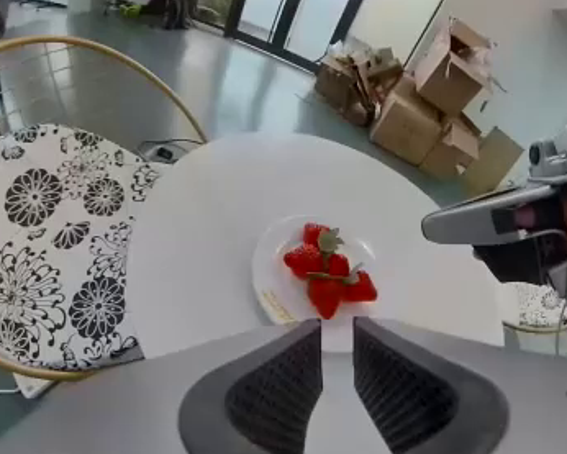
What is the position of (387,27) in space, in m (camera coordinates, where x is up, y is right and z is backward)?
(2.507, 1.208, -2.328)

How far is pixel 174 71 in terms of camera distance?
2185mm

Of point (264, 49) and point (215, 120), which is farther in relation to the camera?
point (264, 49)

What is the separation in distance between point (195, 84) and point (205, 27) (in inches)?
77.16

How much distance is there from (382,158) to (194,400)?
246.4 centimetres

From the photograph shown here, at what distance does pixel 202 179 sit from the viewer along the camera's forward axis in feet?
0.968

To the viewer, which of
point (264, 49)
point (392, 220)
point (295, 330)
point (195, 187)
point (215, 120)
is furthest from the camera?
point (264, 49)

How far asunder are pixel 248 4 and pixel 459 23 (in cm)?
282.2

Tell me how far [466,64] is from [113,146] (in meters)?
2.478

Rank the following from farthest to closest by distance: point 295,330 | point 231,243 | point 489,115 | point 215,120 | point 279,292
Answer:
point 489,115, point 215,120, point 231,243, point 279,292, point 295,330

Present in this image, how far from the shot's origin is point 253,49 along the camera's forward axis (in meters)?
3.108

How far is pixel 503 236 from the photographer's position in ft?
0.431

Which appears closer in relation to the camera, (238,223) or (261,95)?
(238,223)

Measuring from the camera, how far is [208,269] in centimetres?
22.7

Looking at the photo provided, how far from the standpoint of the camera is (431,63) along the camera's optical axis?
181.7 cm

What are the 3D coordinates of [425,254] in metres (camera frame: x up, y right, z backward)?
(-0.045, 0.204, -0.323)

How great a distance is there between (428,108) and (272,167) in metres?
2.385

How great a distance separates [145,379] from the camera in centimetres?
6.3

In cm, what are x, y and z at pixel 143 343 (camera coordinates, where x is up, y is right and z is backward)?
(-8.5, -10.4, -17.0)

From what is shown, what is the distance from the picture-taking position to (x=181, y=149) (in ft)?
4.790

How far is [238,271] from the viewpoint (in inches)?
9.25

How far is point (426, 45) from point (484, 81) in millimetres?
1144

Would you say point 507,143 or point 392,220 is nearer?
point 392,220
